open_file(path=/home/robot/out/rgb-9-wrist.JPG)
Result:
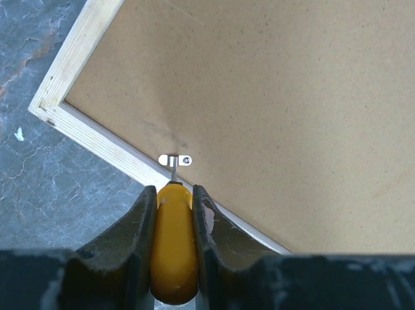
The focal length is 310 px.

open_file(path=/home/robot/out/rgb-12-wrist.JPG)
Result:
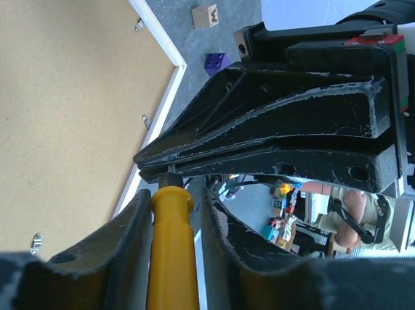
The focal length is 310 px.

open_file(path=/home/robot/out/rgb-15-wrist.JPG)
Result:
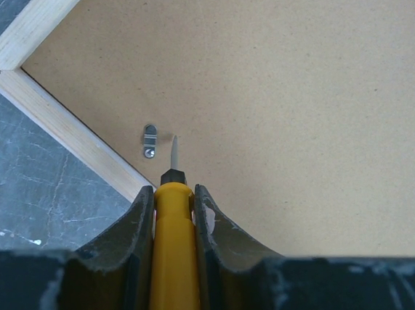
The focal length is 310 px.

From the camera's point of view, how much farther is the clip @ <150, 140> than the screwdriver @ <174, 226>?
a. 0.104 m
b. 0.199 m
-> a
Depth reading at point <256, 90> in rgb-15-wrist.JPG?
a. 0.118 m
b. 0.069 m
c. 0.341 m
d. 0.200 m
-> d
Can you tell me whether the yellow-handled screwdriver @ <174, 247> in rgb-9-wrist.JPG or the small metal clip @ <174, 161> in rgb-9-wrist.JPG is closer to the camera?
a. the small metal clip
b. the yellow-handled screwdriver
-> b
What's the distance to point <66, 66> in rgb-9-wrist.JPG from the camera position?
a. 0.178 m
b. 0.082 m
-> a
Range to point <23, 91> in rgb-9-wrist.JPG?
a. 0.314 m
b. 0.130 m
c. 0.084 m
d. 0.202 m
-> d
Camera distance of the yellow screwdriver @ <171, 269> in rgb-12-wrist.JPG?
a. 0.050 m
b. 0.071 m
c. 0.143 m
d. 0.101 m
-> d
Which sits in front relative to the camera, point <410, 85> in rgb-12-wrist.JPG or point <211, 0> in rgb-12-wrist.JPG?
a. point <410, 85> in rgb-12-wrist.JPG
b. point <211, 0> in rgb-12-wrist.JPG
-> a
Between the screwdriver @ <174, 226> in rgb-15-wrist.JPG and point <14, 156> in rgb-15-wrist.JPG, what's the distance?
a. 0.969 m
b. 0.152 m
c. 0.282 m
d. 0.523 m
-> b
